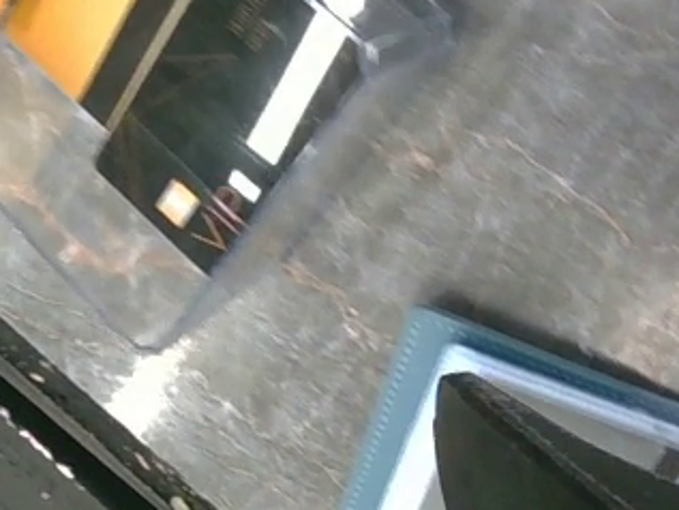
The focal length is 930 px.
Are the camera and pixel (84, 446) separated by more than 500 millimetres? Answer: No.
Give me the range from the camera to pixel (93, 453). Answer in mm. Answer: 334 millimetres.
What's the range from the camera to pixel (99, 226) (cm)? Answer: 29.3 centimetres.
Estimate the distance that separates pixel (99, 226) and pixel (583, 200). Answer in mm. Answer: 148 millimetres.
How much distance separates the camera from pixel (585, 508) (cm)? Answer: 9.4 centimetres.
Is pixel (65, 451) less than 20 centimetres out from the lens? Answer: No.
